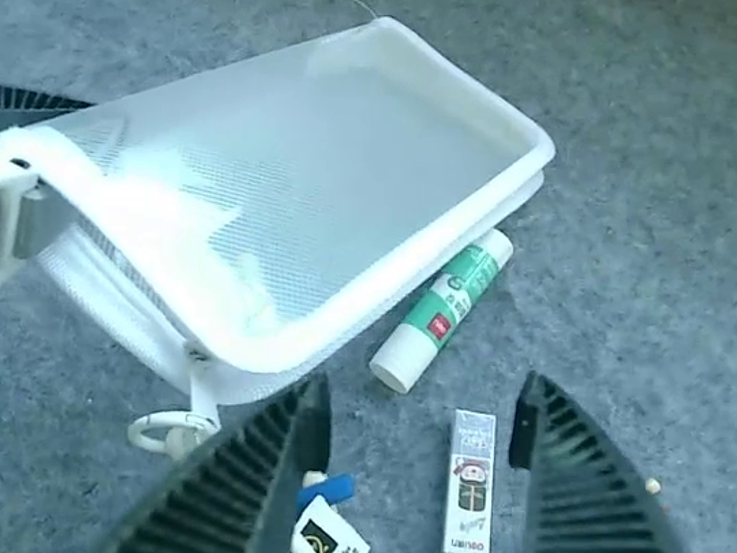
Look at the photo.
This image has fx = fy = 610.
(1) What's the additional depth of the point at (501, 48) compared with the point at (236, 545)?
Solution: Approx. 25.6 centimeters
(2) Which is more close to camera, the point at (249, 29) or the point at (21, 296)?
Solution: The point at (21, 296)
(3) Estimate the real-world distance between the point at (501, 48) and the point at (358, 546).
Solution: Approx. 26.4 centimeters
(4) Could you estimate how far the point at (475, 430) is from the camera?
Solution: Approx. 23.5 centimeters
(5) How much distance separates the camera from the point at (164, 79)?
Solution: Approx. 33.2 centimeters
